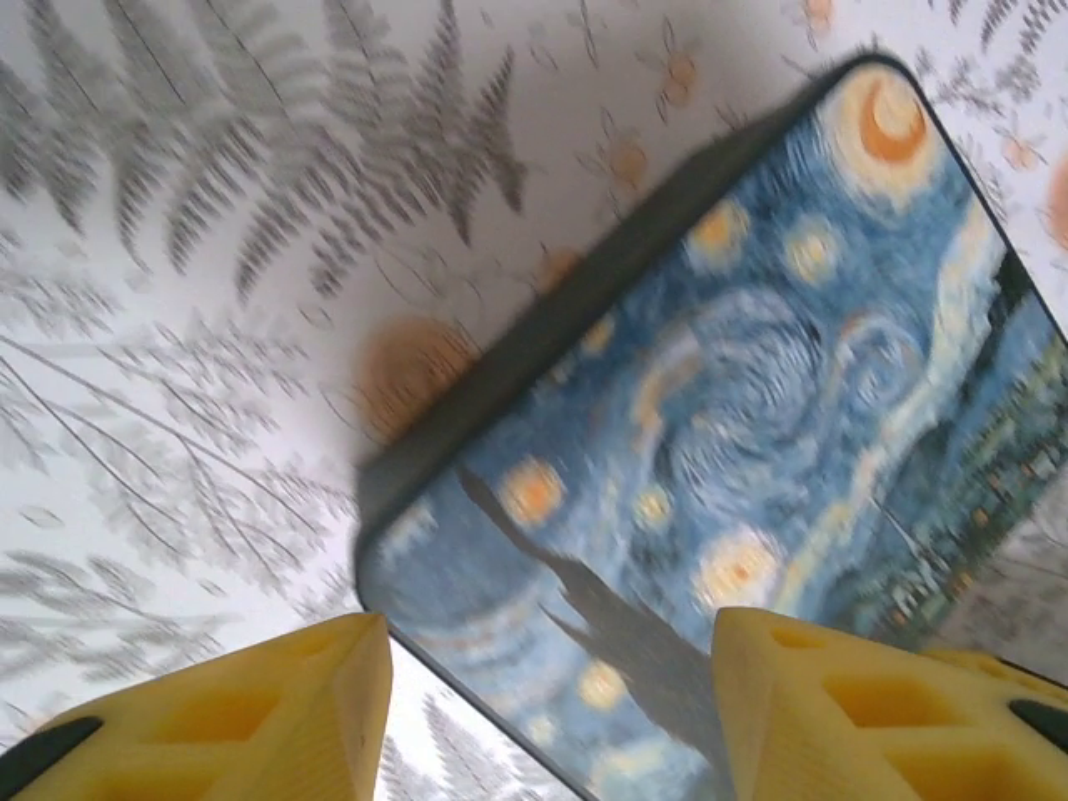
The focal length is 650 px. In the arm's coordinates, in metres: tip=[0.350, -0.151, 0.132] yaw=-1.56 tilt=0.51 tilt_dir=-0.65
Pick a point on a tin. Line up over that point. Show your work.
Tin: pixel (753, 418)
Where the gripper would land: (487, 561)
Gap right in the image: about 0.062 m
Gap up in the image: about 0.026 m
Image right, in the arm's axes = (cos(yaw), sin(yaw)) = (cos(-1.56), sin(-1.56)) = (0.011, -1.000)
Image up, in the arm's axes = (-sin(yaw), cos(yaw)) = (1.000, 0.011)
Move = gap right * image right + gap up * image up = 0.062 * (0.011, -1.000) + 0.026 * (1.000, 0.011) = (0.027, -0.062) m
New position = tip + move = (0.350, -0.151) + (0.027, -0.062) = (0.377, -0.213) m
Length of the move = sqrt(0.027^2 + (-0.062)^2) = 0.068 m
Already lined up (within 0.02 m)? 0.068 >= 0.02, so no
